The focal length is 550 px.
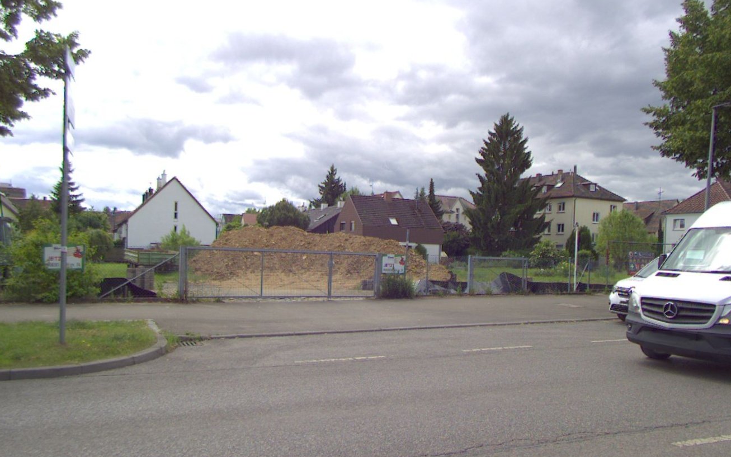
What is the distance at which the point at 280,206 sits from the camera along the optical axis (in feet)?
250

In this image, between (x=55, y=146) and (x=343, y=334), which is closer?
(x=55, y=146)

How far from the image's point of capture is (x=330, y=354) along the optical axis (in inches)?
320

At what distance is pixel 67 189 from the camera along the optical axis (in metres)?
68.4

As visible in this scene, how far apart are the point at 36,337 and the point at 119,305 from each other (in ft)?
13.5

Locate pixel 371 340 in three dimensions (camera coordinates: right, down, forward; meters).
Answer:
(0.09, 1.88, 9.56)

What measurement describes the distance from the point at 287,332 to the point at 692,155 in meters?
16.7

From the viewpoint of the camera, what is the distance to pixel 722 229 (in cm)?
1008

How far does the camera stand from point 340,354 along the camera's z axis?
8.19m

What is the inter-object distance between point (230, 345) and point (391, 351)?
258cm

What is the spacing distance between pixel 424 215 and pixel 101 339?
207 ft

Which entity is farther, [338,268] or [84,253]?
[338,268]

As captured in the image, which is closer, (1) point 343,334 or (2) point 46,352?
(2) point 46,352

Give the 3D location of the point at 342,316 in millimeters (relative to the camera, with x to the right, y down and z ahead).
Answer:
(-520, 1885, 12151)

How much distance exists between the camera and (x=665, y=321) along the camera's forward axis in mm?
8510

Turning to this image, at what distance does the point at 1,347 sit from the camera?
22.8 feet

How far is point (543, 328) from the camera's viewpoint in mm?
11716

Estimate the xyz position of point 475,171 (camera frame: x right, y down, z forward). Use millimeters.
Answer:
(15429, -7705, 79160)

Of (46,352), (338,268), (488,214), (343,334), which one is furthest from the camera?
(488,214)

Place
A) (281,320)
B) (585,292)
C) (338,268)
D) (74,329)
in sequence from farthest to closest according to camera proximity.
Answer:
(338,268) → (585,292) → (281,320) → (74,329)

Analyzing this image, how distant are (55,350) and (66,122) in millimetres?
3241

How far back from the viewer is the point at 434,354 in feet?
27.5

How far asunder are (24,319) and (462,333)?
795 cm
